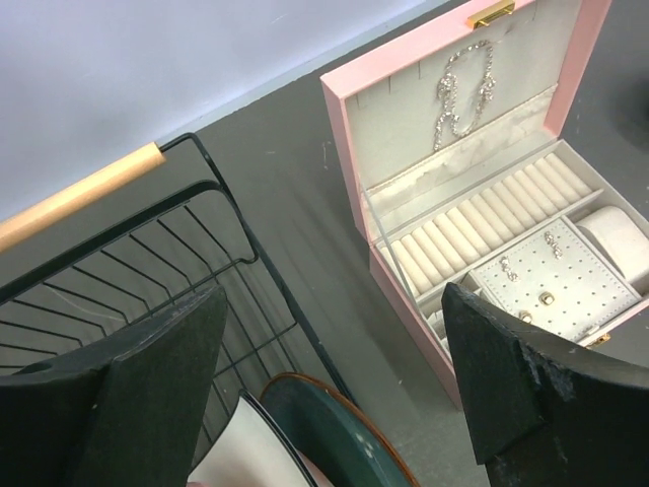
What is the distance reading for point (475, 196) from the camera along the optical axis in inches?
15.75

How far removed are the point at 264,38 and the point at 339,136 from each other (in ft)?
1.102

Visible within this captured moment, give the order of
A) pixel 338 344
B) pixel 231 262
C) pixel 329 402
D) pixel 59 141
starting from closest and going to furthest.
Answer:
pixel 329 402 → pixel 338 344 → pixel 231 262 → pixel 59 141

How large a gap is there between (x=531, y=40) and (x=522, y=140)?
0.117 meters

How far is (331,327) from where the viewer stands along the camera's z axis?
16.99 inches

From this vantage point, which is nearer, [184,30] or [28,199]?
[184,30]

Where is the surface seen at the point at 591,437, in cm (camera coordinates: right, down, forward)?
(4.2, 3.1, 6.3)

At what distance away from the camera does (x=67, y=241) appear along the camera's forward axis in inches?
19.83

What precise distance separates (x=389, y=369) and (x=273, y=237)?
0.202 metres

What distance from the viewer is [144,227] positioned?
1.624 ft

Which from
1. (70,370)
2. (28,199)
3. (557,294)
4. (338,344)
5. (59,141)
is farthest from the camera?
(28,199)

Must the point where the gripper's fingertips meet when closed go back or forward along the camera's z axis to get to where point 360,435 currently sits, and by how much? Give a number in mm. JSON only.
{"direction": "forward", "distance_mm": 92}

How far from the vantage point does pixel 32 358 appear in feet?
1.439

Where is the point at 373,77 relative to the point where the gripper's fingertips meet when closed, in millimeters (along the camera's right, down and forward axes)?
(26, -121, 93)

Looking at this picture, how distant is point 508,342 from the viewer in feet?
0.301

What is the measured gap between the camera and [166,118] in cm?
55.2

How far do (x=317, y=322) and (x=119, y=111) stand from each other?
37.3 centimetres

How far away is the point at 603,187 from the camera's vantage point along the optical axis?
379 millimetres

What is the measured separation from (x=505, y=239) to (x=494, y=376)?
0.309 meters

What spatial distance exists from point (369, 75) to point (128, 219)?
0.731 ft

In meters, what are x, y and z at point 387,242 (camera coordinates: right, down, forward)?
(0.047, -0.001, 0.320)

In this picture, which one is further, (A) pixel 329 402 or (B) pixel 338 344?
(B) pixel 338 344

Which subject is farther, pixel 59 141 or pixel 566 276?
pixel 59 141

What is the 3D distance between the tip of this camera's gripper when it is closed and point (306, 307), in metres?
0.299

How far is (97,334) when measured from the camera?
0.445 meters

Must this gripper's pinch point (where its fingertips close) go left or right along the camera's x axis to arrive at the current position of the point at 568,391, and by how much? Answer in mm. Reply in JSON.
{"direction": "right", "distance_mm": 41}

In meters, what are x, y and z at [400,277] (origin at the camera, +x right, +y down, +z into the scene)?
(0.059, 0.028, 0.334)
